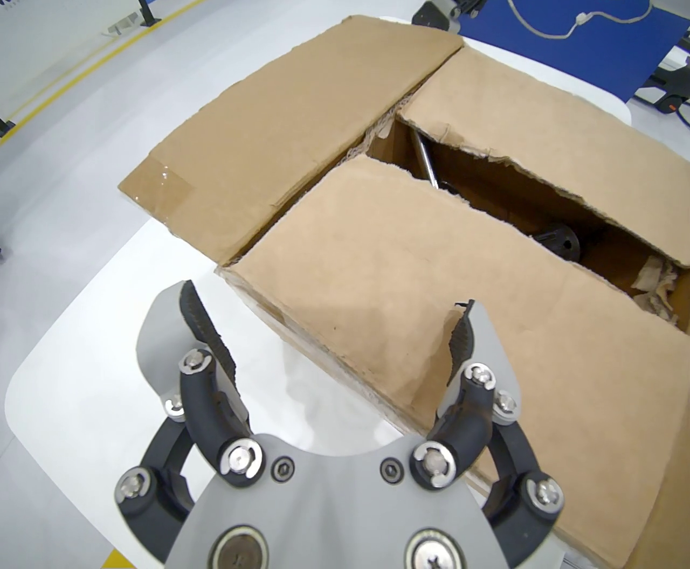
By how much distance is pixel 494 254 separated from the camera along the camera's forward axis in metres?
0.142

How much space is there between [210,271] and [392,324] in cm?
26.9

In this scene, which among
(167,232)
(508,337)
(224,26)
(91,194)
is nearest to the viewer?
(508,337)

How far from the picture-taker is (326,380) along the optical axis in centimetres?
26.8

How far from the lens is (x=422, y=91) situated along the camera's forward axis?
0.196 m

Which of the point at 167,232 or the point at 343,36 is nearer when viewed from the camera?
the point at 343,36

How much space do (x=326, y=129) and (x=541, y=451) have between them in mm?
217

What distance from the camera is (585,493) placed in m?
0.099

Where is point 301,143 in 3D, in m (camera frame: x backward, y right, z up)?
(-0.169, -0.023, 0.098)

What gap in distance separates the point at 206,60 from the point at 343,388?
2.394 m

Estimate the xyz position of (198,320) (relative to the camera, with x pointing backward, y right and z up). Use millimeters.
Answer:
(-91, -49, -11)

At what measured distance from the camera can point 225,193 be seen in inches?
6.09

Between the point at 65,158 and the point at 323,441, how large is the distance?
210.5 cm

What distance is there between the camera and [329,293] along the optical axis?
0.137 m

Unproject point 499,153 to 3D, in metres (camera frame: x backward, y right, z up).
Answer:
(-0.171, 0.113, 0.094)

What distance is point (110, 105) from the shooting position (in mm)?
1526

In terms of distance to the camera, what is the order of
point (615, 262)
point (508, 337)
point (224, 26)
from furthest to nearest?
point (224, 26) > point (615, 262) > point (508, 337)

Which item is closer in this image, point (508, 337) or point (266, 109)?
point (508, 337)

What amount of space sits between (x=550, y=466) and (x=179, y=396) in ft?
0.497

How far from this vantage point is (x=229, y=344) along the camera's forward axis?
285 millimetres

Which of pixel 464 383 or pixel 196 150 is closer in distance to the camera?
pixel 464 383

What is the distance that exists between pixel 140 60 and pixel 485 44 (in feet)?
7.977

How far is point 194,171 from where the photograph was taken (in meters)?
0.161
